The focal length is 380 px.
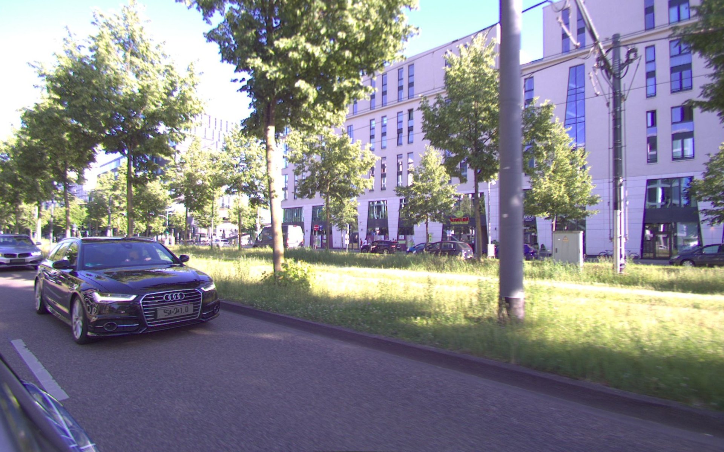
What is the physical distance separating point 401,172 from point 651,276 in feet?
131

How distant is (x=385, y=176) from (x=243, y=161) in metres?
24.3

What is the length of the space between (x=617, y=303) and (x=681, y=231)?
32438 mm

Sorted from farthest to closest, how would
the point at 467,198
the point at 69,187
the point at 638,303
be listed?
the point at 467,198 > the point at 69,187 > the point at 638,303

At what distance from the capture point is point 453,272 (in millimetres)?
14459

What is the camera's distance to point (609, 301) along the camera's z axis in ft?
25.6

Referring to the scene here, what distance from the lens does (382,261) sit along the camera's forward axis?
58.0 feet

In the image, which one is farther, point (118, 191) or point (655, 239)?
point (118, 191)

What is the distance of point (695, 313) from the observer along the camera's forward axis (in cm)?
665

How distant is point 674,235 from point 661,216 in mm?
2481

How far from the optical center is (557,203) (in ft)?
83.3

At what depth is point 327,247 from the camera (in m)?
23.4

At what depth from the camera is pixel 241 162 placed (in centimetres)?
3127

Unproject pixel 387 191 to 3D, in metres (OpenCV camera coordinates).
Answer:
(4.26, -4.44, 51.65)

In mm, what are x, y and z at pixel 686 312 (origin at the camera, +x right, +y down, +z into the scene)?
(5919, 1533, 6740)

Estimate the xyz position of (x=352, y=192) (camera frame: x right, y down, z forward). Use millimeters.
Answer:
(-270, -1955, 23276)

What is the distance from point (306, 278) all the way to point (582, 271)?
33.0 ft

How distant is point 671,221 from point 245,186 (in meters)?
37.1

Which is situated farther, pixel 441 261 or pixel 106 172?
pixel 106 172

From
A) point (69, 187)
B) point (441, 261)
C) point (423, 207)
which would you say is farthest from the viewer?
point (423, 207)

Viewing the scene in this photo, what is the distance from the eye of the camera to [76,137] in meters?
15.2

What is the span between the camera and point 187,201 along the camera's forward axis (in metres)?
35.6

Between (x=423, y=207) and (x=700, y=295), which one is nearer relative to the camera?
(x=700, y=295)
